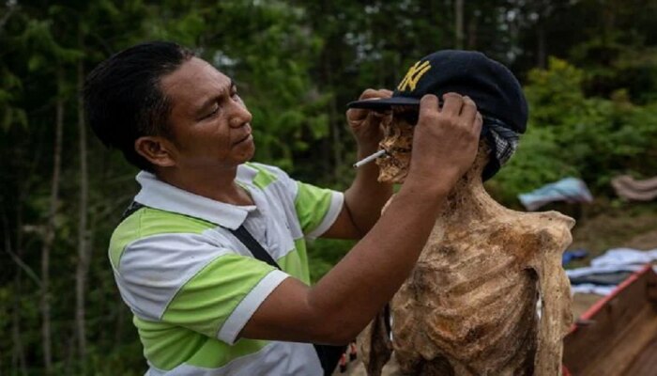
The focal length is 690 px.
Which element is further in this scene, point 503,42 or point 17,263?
point 503,42

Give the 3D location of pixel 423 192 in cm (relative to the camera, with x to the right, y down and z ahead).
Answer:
(18, 1, 128)

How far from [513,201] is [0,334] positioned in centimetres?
579

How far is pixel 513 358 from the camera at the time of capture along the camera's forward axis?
5.27ft

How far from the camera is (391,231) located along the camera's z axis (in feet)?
4.16

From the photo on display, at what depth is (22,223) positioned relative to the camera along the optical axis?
617 centimetres

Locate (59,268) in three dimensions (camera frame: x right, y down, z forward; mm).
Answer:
(-2458, 734, 6348)

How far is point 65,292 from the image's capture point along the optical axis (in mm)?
6465

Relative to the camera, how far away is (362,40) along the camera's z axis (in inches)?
538

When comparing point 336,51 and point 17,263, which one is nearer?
point 17,263

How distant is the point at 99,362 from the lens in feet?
19.6

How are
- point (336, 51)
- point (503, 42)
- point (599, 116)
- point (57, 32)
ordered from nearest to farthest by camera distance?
point (57, 32) → point (599, 116) → point (336, 51) → point (503, 42)

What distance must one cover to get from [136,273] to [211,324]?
0.20 meters

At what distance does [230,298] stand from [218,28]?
5091 mm

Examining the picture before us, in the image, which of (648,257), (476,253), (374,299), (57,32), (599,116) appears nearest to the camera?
(374,299)

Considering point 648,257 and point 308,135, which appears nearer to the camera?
point 648,257

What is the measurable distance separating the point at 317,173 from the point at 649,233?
5831mm

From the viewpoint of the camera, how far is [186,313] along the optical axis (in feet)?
4.67

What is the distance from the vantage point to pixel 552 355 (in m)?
1.47

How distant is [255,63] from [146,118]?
479cm

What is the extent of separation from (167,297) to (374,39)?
12.6 metres

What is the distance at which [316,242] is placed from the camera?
22.8 ft

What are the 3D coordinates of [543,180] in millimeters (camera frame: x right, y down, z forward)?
(2828, -92, 9117)
